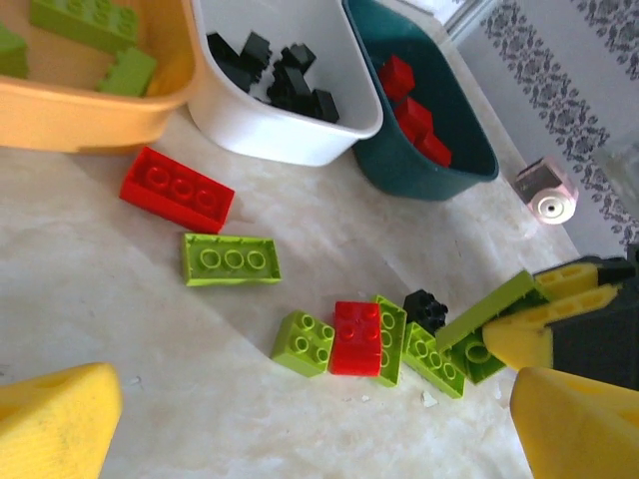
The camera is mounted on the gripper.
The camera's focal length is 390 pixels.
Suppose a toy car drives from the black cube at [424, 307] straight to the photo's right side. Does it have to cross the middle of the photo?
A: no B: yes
A

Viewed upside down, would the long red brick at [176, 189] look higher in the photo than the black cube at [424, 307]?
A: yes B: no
B

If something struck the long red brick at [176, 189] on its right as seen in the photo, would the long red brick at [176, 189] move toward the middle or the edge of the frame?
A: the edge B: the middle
A

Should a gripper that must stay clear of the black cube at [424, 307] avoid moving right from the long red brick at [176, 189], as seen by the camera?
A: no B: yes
B

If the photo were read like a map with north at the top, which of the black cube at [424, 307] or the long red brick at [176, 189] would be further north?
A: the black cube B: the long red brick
B

